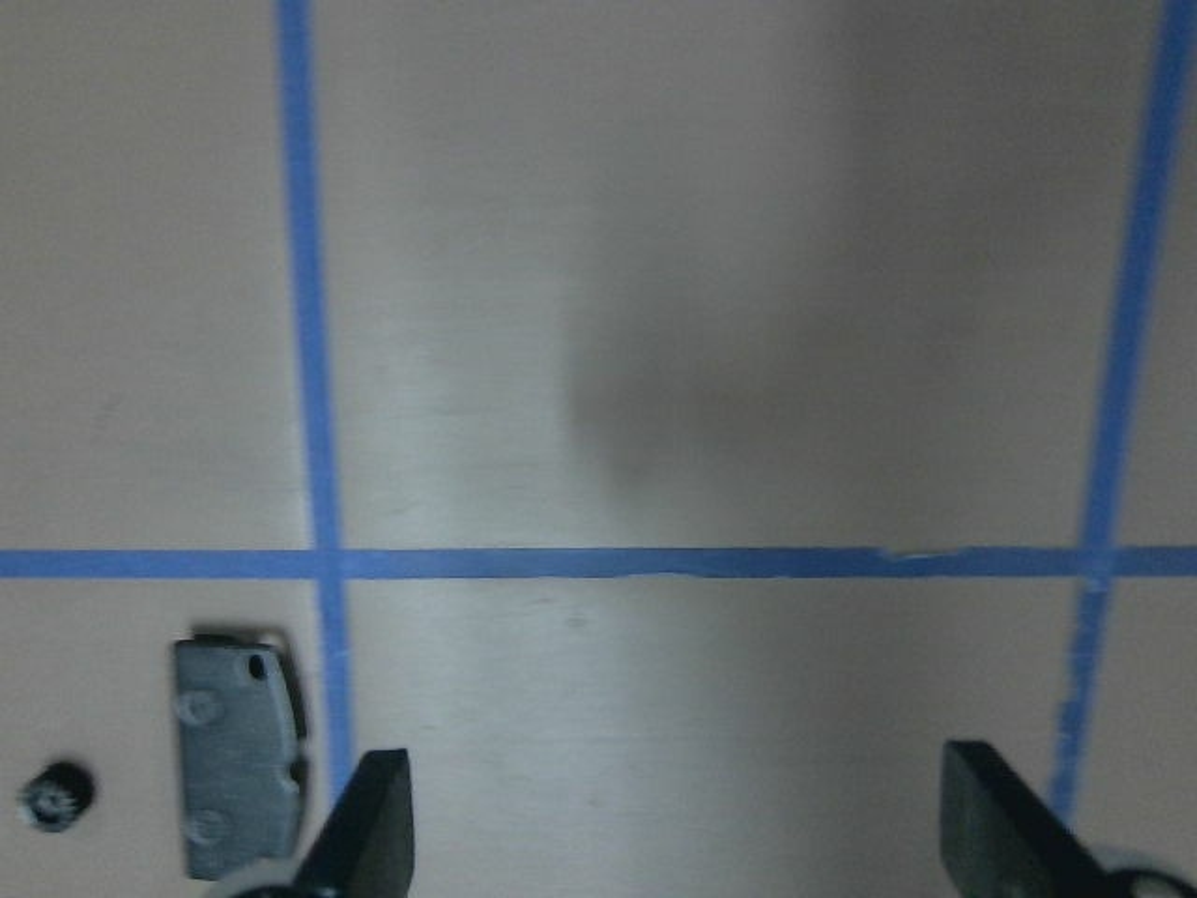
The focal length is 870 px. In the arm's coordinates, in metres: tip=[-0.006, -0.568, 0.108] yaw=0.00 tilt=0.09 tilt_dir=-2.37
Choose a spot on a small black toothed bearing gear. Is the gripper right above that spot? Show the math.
Small black toothed bearing gear: at (60, 794)
Going straight down, the gripper lands at: (670, 567)
Gap right in the image ≈ -0.213 m
Gap up in the image ≈ -0.081 m
Image right, in the arm's axes = (cos(yaw), sin(yaw)) = (cos(0.00), sin(0.00)) = (1.000, 0.000)
Image up, in the arm's axes = (-sin(yaw), cos(yaw)) = (0.000, 1.000)
Move = gap right × image right + gap up × image up = -0.213 × (1.000, 0.000) + (-0.081) × (0.000, 1.000) = (-0.213, -0.081) m
Goal = tip + move = (-0.006, -0.568) + (-0.213, -0.081) = (-0.219, -0.649) m
Length of the move = √((-0.213)² + (-0.081)²) = 0.228 m
Lined up (within 0.02 m)? 0.228 ≥ 0.02, so no
